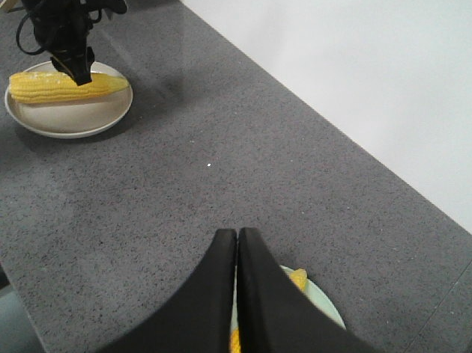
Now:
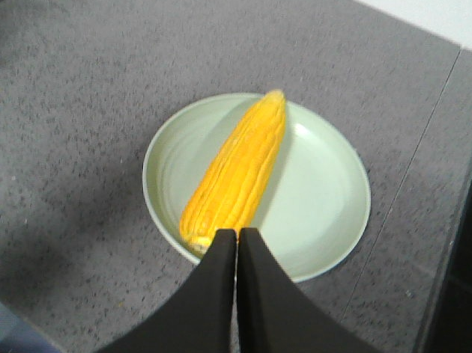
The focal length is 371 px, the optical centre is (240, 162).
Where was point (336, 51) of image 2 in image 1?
[366, 227]
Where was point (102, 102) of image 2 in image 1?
[171, 240]
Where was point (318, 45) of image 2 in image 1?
[352, 218]
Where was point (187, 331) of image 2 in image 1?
on the gripper
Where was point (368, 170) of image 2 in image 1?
out of view
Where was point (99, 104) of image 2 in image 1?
[169, 241]
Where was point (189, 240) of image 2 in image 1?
out of view
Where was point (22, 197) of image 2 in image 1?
[100, 312]
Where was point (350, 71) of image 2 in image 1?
[372, 251]
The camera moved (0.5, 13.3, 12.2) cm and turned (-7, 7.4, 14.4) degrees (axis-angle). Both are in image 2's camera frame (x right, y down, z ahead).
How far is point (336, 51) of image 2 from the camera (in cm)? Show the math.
Match in image 1: (366, 227)
Lens distortion: small
With the camera's turn undone = (366, 227) rotated by (7, -7.4, -14.4) degrees = (320, 154)
Parallax in y = 154 - 51 = 103 px
Pixels from centre = 154 - 162 = -8 px
Depth = (focal length * move down - pixels from centre * move ahead) / parallax = (371 * 13.3 - (-8) * 12.2) / 103 = (4934.3 - (-97.6)) / 103 = 5031.9 / 103 = 48.9 cm
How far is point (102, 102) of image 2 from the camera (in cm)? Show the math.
Match in image 1: (171, 240)
Lens distortion: small
With the camera's turn undone = (171, 240) rotated by (7, -7.4, -14.4) degrees = (139, 216)
Parallax in y = 216 - 102 = 114 px
Pixels from centre = 216 - 162 = 54 px
Depth = (focal length * move down - pixels from centre * move ahead) / parallax = (371 * 13.3 - 54 * 12.2) / 114 = (4934.3 - 658.8) / 114 = 4275.5 / 114 = 37.5 cm
